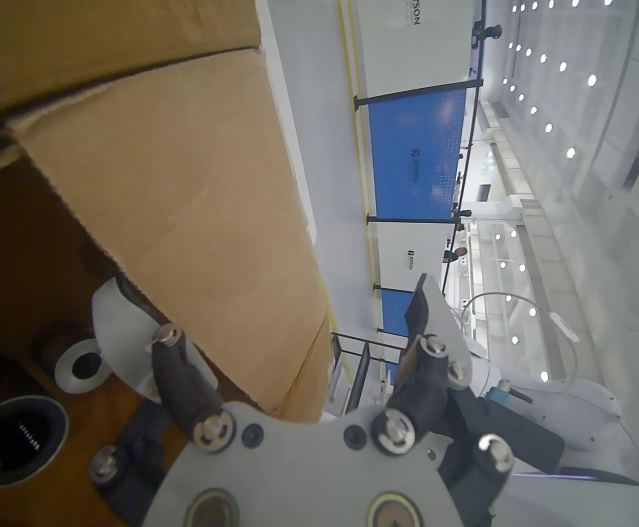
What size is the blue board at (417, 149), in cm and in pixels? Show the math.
Physical size ≈ 136.5 cm
Opposite edges: (417, 96), (417, 218)
Size in the image = 218 - 96 = 122 px
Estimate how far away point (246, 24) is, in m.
0.103
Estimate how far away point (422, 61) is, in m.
1.972
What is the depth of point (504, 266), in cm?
523.0
